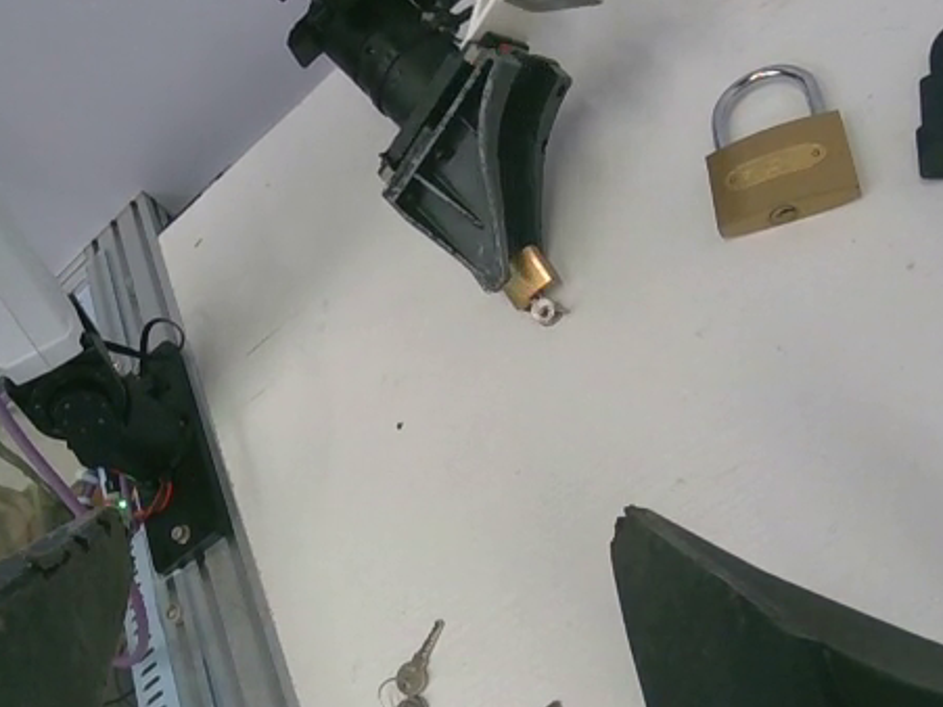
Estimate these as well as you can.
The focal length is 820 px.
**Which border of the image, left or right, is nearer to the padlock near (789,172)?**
right

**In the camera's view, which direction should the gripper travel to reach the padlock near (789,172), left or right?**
right

